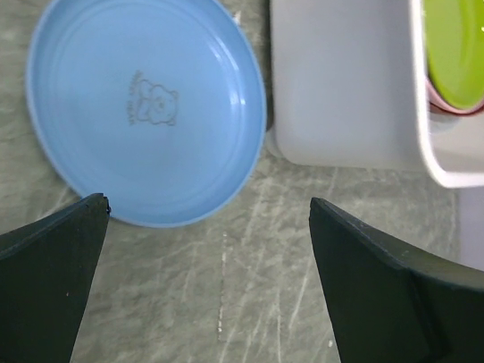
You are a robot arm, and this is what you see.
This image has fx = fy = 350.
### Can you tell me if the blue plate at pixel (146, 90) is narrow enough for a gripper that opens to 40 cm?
Yes.

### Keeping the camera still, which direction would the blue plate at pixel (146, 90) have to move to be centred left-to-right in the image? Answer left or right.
Right.

